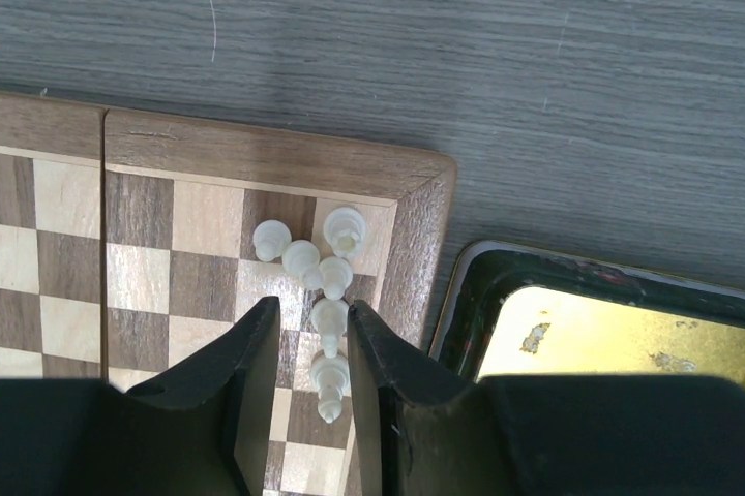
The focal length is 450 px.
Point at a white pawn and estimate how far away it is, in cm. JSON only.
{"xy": [271, 237], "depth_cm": 18.4}
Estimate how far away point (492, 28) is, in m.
0.185
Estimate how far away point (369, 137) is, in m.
0.200
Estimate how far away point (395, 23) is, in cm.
18.6
